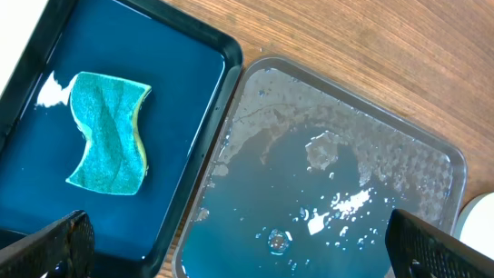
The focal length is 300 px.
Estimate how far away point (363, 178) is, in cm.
41.2
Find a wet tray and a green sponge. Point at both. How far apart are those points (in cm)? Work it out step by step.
Wet tray: pixel (111, 33), depth: about 30.6 cm
Green sponge: pixel (107, 97), depth: about 27.9 cm
Offset in the image plane: about 7.0 cm
Depth offset = 30.6 - 27.9 = 2.7 cm
Total distance = sqrt(offset in the image plane^2 + depth offset^2) = sqrt(7.0^2 + 2.7^2) = 7.5 cm
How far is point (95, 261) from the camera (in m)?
0.296
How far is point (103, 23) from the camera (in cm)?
30.3
